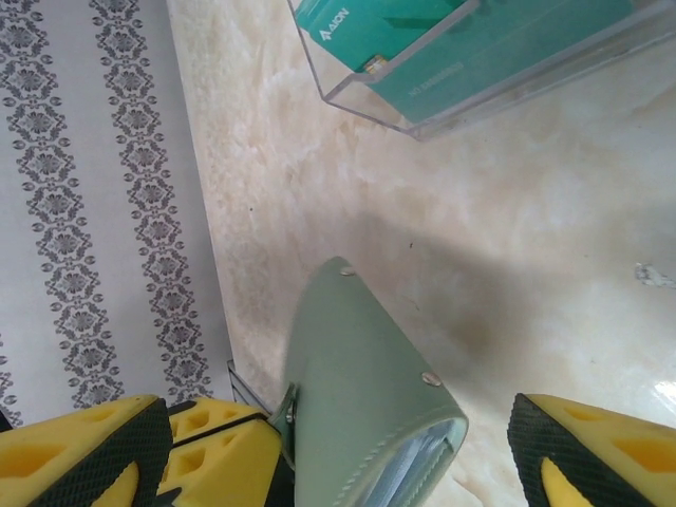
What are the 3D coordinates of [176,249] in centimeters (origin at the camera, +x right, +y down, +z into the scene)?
(-26.4, -1.4, 67.8)

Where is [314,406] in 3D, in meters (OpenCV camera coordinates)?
(-0.009, 0.053, 0.147)

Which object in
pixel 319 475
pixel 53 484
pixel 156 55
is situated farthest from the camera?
pixel 156 55

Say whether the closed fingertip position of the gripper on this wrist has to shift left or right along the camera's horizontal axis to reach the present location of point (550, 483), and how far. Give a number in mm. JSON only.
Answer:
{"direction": "right", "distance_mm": 39}

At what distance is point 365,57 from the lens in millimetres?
148

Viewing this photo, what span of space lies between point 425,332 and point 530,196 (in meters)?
0.091

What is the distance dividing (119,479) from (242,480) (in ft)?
0.262

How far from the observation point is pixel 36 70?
0.588 m

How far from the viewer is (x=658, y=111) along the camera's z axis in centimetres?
10.4

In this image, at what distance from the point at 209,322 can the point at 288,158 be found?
0.462 meters

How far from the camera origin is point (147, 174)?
2.153ft

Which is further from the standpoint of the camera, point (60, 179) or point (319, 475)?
point (60, 179)

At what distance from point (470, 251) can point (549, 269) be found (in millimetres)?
36

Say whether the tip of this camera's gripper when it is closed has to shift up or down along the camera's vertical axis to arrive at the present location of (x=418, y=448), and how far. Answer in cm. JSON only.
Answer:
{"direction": "down", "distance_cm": 2.4}

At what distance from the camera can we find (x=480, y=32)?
0.117m

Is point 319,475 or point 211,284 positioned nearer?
point 319,475

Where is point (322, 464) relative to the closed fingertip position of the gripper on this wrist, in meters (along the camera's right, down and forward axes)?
(-0.005, 0.028, 0.034)

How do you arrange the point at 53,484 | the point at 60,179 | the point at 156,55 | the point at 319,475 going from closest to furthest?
the point at 53,484 → the point at 319,475 → the point at 60,179 → the point at 156,55

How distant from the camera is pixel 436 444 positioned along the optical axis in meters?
0.130

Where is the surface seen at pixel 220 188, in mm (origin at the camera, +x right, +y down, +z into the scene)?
(-152, -90, 535)

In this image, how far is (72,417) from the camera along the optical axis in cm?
7.9

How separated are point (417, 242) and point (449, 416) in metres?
0.099

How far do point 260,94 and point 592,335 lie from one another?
30.8cm

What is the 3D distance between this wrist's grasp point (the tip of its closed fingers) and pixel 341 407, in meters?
0.043

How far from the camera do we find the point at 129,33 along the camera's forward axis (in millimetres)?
640

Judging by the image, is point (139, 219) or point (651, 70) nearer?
point (651, 70)

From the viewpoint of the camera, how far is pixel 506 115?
14.3 cm
